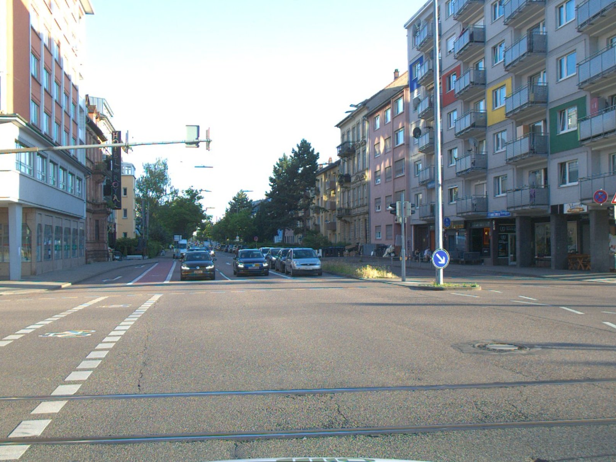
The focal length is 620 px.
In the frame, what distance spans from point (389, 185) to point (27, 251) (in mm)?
34968

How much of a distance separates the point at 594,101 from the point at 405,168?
2711 centimetres

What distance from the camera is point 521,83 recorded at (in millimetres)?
39517

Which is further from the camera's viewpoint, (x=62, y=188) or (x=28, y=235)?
(x=62, y=188)

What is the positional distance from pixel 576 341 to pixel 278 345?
13.5ft

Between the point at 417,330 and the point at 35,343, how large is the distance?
5.75 m

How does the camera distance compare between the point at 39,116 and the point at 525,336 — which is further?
the point at 39,116

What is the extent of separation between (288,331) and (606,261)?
22.9 m

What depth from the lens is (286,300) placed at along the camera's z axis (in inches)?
591

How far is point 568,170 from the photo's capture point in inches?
1354

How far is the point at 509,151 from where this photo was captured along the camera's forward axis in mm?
38411

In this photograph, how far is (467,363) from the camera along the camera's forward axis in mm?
7327

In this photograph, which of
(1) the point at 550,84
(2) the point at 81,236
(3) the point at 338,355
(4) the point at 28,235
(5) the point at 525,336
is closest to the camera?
(3) the point at 338,355

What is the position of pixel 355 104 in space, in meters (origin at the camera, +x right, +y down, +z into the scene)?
(5.56, -14.01, 72.58)

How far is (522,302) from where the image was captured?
13876 mm

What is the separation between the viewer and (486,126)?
4289 centimetres

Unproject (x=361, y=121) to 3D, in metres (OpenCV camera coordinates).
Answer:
(6.23, -12.11, 72.11)

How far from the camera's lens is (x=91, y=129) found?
208ft

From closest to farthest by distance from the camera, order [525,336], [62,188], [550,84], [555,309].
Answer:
[525,336] < [555,309] < [550,84] < [62,188]

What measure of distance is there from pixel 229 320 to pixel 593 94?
2752cm

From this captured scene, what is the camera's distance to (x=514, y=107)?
39.1 metres

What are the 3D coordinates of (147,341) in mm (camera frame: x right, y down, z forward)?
(-2317, 1519, 8928)

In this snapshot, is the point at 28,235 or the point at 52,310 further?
the point at 28,235
